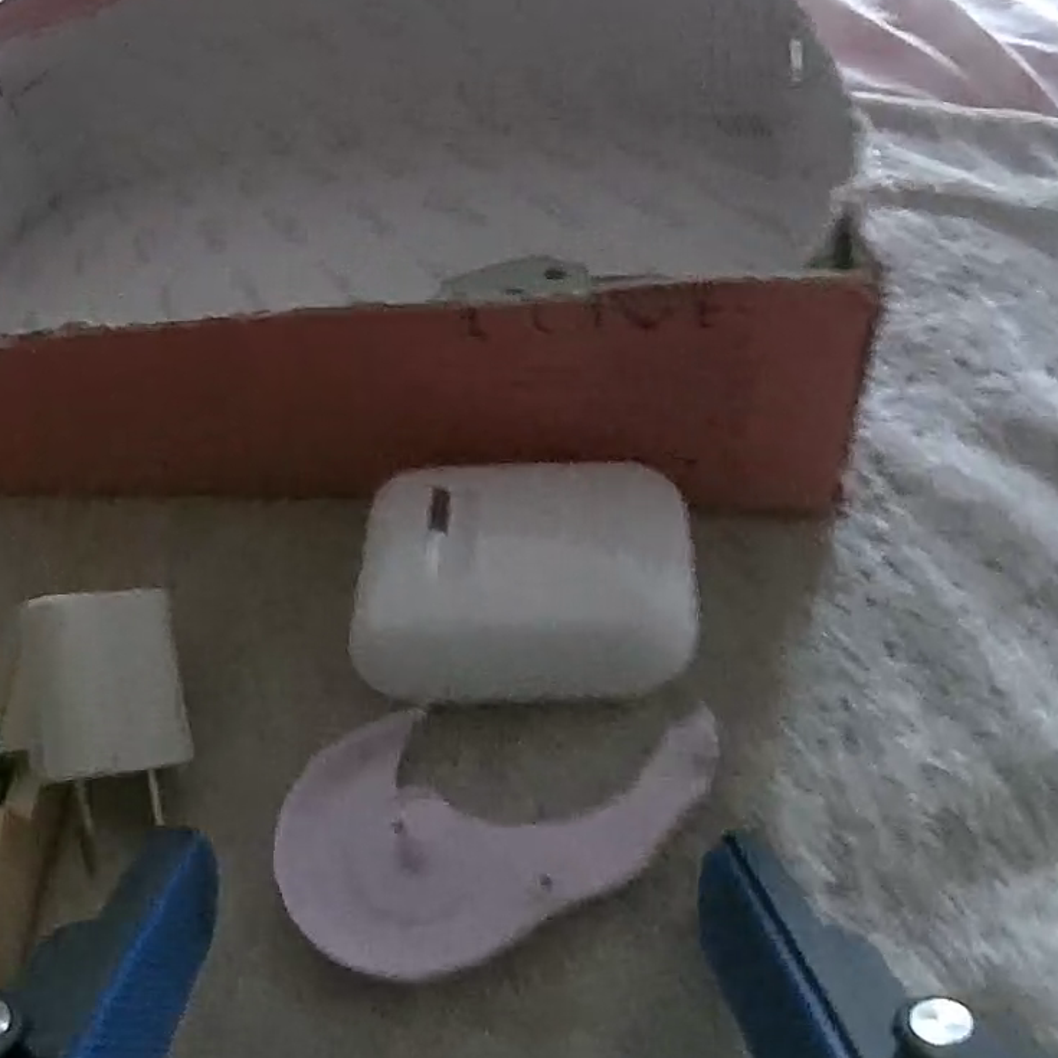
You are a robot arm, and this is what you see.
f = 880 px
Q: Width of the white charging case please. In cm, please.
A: 5.3 centimetres
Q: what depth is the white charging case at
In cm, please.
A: 13.3 centimetres
